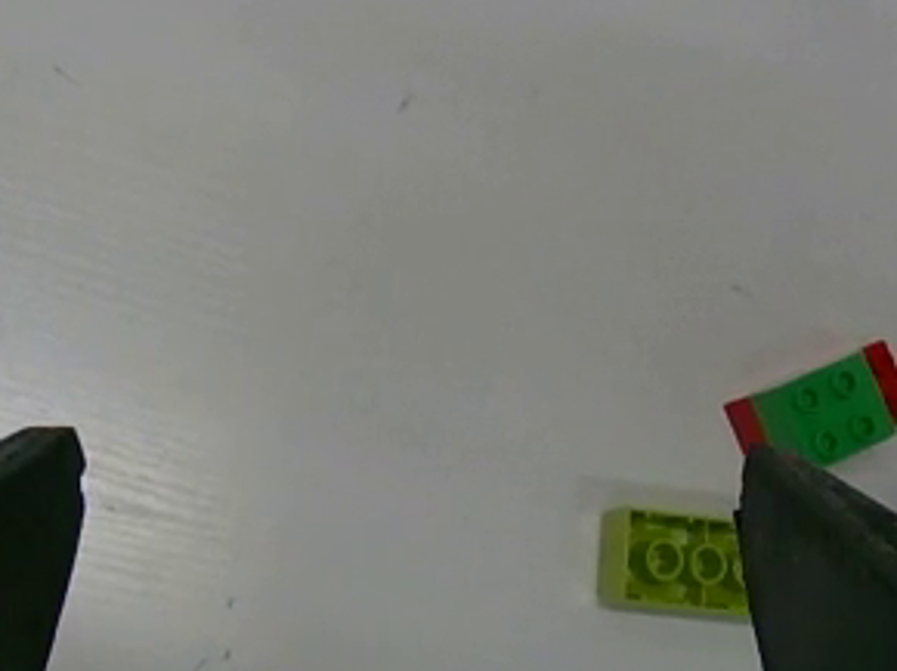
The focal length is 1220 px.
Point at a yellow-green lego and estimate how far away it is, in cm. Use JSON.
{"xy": [669, 564], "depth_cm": 40.6}
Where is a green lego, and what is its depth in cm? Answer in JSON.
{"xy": [833, 412], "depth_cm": 41.1}
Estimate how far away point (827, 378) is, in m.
0.413
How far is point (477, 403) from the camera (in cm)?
41.6
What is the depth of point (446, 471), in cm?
40.8
